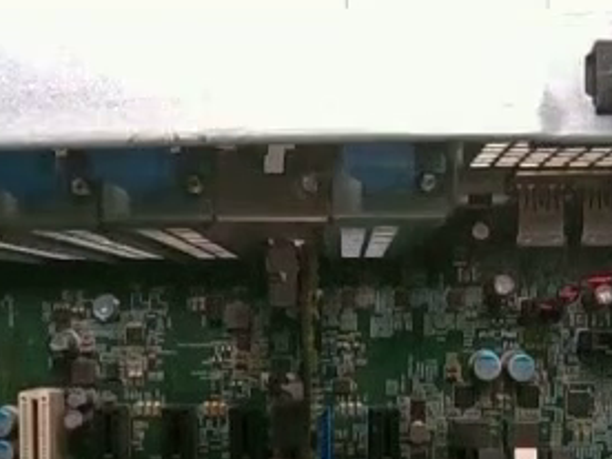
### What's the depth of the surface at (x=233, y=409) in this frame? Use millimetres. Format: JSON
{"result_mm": 251}

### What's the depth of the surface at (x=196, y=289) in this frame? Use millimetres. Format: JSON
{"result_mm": 263}

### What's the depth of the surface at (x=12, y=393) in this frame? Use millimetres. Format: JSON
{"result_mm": 262}

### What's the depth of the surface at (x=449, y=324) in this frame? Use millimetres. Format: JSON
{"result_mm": 258}

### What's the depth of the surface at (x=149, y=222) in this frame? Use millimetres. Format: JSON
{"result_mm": 157}

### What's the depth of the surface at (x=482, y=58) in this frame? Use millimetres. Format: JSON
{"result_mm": 114}

